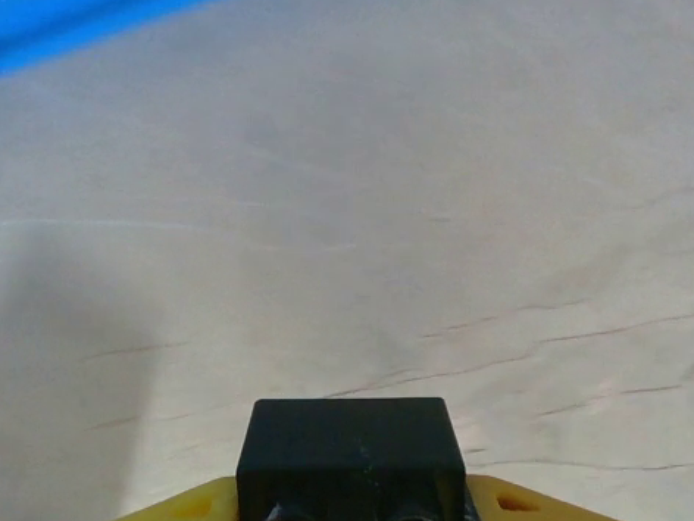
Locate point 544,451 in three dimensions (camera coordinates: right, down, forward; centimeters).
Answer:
(4.6, 4.4, 13.1)

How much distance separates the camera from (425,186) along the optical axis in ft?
0.387

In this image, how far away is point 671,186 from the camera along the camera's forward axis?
116mm

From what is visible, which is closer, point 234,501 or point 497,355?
point 234,501

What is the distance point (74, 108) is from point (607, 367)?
12.4cm

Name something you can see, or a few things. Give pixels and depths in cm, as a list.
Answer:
- small black lego (350, 445): 8.1 cm

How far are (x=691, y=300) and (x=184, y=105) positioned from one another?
0.369 feet

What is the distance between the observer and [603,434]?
5.10 inches

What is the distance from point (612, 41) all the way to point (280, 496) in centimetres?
10.0

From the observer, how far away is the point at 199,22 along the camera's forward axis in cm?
11.2

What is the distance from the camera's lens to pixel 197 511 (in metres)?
0.076

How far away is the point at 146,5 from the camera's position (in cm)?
11.1

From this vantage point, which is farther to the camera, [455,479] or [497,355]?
[497,355]

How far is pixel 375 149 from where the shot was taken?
0.116m

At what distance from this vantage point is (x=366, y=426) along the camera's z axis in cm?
8.6

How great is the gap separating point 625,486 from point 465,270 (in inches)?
2.61

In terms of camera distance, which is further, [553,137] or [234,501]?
[553,137]

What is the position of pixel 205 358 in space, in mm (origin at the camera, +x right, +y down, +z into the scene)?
(-32, 22, 128)
